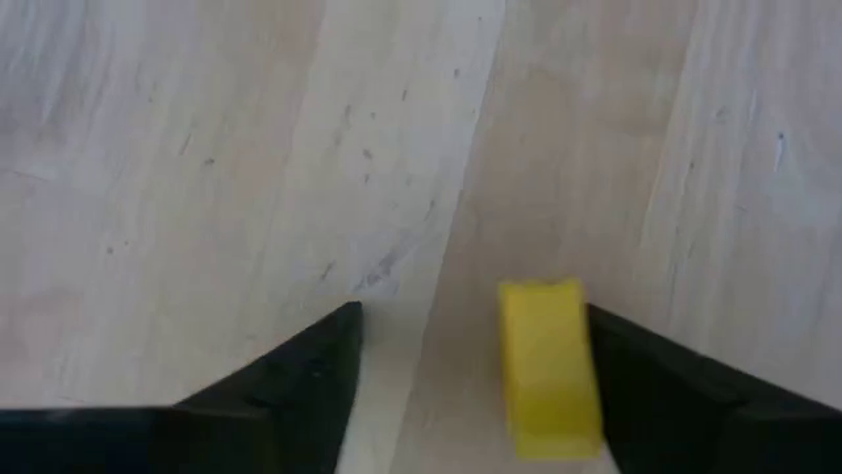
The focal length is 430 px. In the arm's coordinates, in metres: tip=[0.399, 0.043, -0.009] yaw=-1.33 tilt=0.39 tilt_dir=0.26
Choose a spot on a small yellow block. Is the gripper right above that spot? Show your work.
Small yellow block: at (546, 371)
Going straight down, the gripper lands at: (464, 315)
Error right in the image ≈ 0.015 m
Error up in the image ≈ -0.008 m
Image right, in the arm's axes = (cos(yaw), sin(yaw)) = (cos(-1.33), sin(-1.33)) = (0.238, -0.971)
Image up, in the arm's axes = (-sin(yaw), cos(yaw)) = (0.971, 0.238)
Move = error right · image right + error up · image up = 0.015 · (0.238, -0.971) + (-0.008) · (0.971, 0.238) = (-0.004, -0.016) m
Target = tip + move = (0.399, 0.043) + (-0.004, -0.016) = (0.395, 0.027) m
Length of the move = √((-0.004)² + (-0.016)²) = 0.016 m
Lined up (within 0.02 m)? 0.016 < 0.02, so yes
